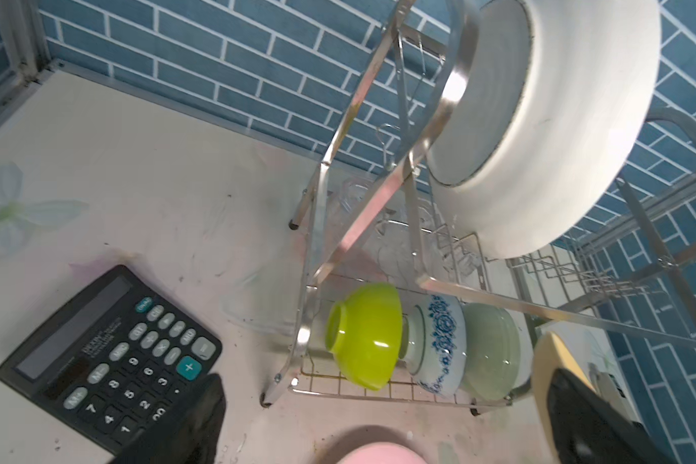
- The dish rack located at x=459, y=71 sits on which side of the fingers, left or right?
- right
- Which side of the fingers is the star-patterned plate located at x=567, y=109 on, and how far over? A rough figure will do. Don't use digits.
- ten centimetres right
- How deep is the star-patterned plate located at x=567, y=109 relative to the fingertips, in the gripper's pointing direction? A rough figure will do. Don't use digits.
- eleven centimetres
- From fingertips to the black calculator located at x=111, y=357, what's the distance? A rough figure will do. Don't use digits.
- thirty-seven centimetres
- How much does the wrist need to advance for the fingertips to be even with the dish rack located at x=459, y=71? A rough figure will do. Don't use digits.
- thirteen centimetres
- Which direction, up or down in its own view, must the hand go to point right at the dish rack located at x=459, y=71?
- up
